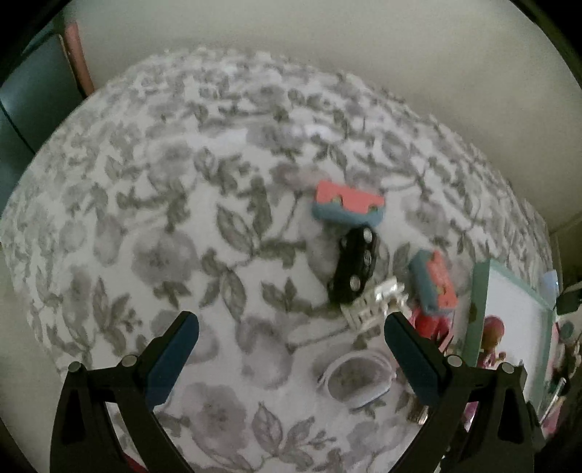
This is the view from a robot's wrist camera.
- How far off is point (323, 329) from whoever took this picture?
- Its depth is about 179 mm.
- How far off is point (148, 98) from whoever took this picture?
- Its depth is about 272 mm.
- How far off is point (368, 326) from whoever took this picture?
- Its depth is about 162 mm.
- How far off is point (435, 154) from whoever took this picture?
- Its depth is about 275 mm.
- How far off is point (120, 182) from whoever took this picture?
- Its depth is about 208 mm.
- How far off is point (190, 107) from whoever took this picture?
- Its depth is about 263 mm.
